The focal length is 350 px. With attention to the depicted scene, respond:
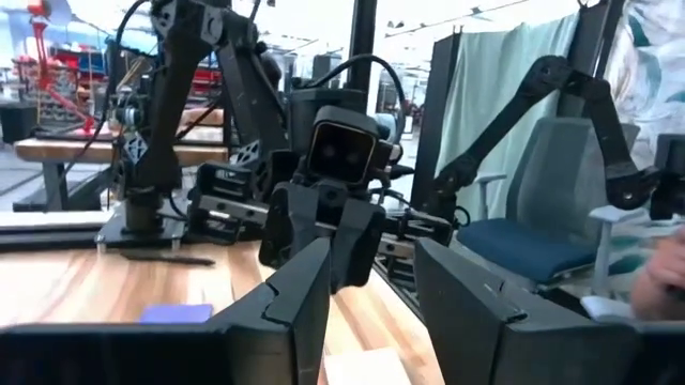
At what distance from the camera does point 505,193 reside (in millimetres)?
1975

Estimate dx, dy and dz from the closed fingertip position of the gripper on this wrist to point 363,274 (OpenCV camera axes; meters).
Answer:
(0.002, 0.034, 0.123)

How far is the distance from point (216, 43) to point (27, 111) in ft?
17.58

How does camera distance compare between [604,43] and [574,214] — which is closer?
[574,214]

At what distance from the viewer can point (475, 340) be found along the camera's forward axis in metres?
0.07

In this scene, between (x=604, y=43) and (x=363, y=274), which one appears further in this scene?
(x=604, y=43)

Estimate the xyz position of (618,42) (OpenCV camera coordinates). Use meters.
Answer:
(1.468, -0.824, 1.843)

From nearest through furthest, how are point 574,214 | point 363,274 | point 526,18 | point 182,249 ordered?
1. point 363,274
2. point 182,249
3. point 574,214
4. point 526,18

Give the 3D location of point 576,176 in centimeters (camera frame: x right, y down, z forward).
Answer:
(113.0, -9.0, 167.8)

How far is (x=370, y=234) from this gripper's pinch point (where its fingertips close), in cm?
12.1

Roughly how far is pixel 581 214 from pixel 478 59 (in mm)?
1511

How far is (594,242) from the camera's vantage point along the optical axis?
1601 millimetres

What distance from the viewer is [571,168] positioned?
66.69 inches

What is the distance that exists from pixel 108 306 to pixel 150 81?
30.5cm

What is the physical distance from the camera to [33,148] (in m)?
1.31

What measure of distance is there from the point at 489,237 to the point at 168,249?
4.683 ft

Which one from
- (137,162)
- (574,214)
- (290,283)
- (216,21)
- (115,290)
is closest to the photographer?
(290,283)

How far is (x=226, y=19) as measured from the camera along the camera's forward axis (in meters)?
0.40

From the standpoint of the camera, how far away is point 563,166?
1.72 meters

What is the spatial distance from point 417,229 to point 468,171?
1.709ft

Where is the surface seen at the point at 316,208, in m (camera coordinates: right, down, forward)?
(-0.019, 0.009, 0.237)

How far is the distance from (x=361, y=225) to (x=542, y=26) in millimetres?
2570

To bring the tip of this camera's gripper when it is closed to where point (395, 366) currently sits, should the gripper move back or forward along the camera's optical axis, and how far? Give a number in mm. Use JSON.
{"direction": "forward", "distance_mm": 258}

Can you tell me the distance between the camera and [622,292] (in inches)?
56.66

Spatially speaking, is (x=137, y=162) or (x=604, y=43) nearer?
(x=137, y=162)

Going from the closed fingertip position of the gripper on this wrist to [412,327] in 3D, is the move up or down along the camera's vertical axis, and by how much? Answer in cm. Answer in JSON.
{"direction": "down", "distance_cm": 14.8}

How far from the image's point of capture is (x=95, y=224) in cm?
60.4
